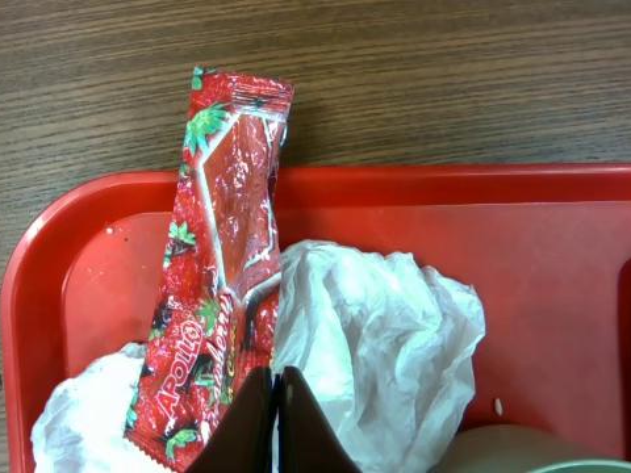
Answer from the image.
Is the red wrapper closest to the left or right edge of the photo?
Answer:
left
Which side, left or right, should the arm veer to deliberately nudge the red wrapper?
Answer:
left
